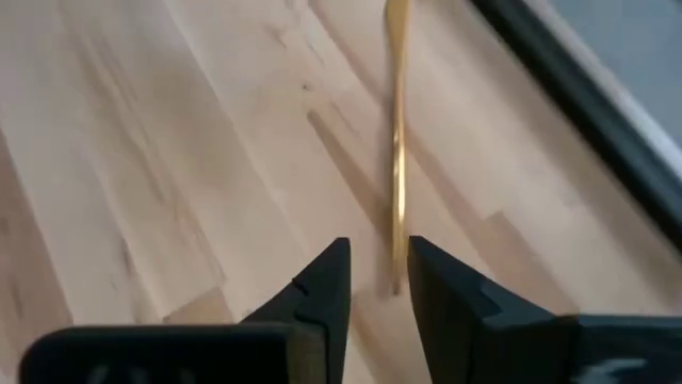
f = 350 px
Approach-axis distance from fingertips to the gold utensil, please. 0.175 metres more.
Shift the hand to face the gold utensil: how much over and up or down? Adjust 0.026 metres to the right and 0.079 metres up.
